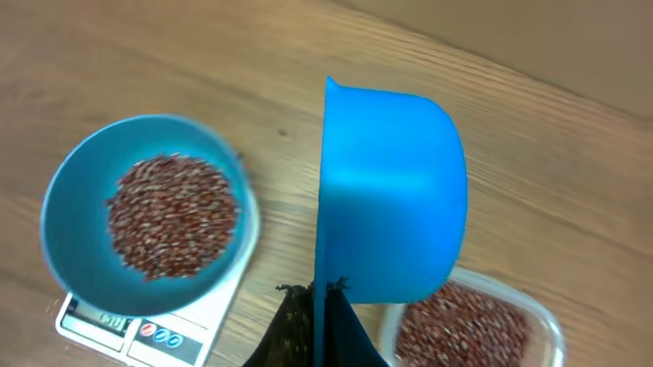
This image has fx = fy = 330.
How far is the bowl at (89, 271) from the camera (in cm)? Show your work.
True size ≈ 16.7 cm
Edges: (98, 308), (192, 121)
Size in the image = √((192 - 98)² + (308 - 121)²) = 209 px
Distance from the camera = focal length · true size / size in the image = 330 · 16.7 / 209 = 26.4 cm
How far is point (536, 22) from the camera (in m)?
0.435
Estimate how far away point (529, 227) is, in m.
0.387
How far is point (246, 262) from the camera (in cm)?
34.5
